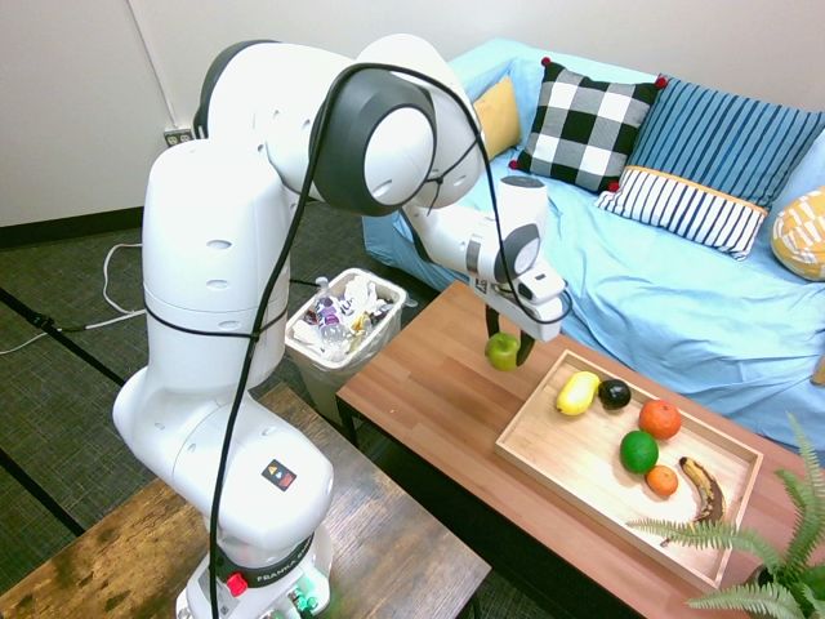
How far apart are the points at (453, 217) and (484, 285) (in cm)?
21.5
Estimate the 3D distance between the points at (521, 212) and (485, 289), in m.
0.225
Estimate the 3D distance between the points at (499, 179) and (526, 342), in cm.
29.0
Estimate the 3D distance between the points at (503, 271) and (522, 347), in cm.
23.3
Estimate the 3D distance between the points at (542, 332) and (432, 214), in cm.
26.8
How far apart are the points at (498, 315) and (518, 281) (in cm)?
15.1
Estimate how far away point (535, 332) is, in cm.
84.2
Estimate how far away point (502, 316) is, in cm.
95.7
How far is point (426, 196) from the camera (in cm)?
55.0
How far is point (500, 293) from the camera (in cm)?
89.2
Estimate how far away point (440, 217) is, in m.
0.748
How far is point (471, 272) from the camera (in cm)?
75.3
